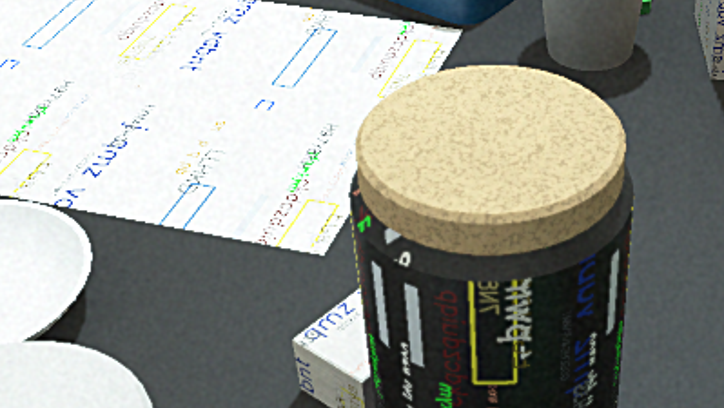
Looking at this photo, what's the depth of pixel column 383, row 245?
around 0.342 m
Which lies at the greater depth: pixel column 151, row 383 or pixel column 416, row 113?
pixel column 151, row 383
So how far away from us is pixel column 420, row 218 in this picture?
around 0.327 m
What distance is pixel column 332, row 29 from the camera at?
around 0.708 m
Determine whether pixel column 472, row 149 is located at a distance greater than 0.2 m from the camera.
yes
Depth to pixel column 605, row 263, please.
around 0.340 m
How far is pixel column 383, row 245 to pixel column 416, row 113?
around 0.045 m
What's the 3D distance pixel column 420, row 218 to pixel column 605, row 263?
around 0.058 m
